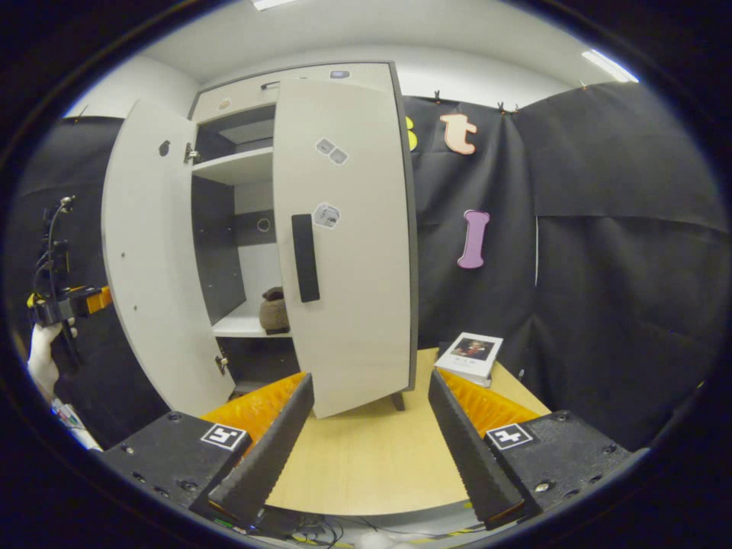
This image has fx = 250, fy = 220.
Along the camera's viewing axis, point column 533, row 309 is 106 centimeters out.
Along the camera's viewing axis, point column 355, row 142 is 38 centimeters out.
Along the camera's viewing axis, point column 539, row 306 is 101 centimeters out.
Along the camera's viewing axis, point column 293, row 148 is 34 centimeters out.
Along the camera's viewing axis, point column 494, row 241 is 101 centimeters out.
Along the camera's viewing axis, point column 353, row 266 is 42 centimeters out.
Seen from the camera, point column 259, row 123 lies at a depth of 50 centimeters.
